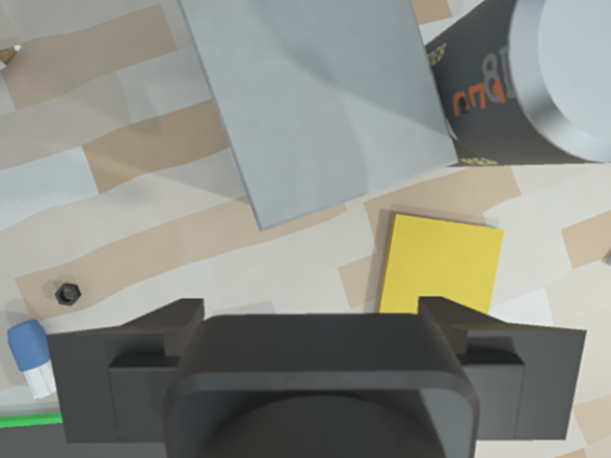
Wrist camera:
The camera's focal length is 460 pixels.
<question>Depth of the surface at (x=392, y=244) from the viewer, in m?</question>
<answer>0.234 m</answer>
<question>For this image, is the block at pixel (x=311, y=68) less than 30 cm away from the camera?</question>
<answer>yes</answer>
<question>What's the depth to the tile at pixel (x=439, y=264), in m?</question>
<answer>0.238 m</answer>
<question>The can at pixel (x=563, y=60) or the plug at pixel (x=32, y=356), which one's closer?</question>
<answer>the can</answer>
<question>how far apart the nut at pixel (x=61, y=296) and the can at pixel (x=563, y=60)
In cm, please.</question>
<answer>22.4 cm</answer>
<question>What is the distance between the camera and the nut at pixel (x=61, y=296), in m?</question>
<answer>0.223 m</answer>
